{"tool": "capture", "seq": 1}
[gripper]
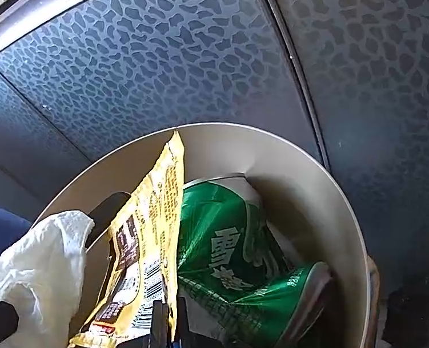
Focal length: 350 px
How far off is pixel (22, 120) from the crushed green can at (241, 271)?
Around 0.477 meters.

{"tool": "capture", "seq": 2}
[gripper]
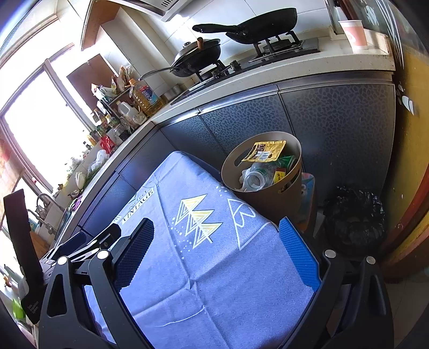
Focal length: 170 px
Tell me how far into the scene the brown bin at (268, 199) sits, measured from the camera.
Its depth is about 0.340 meters.

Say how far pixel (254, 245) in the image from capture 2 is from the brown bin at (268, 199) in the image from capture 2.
approx 0.141 meters

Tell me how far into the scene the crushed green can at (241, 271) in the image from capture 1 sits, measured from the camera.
Approximately 0.181 meters.

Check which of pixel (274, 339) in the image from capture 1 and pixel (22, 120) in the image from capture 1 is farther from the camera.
Pixel (22, 120) in the image from capture 1 sits farther back.

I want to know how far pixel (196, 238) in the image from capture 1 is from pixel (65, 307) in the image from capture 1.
About 0.079 meters apart.

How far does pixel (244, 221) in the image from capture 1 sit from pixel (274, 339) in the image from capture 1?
Roughly 0.064 meters in a straight line.

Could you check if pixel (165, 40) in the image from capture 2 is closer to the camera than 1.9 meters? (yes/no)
yes

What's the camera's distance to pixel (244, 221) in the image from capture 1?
0.184 meters or so.

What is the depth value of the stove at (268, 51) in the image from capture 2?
It's about 0.491 meters away.

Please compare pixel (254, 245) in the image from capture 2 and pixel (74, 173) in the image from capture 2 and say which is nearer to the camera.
It's pixel (254, 245) in the image from capture 2.

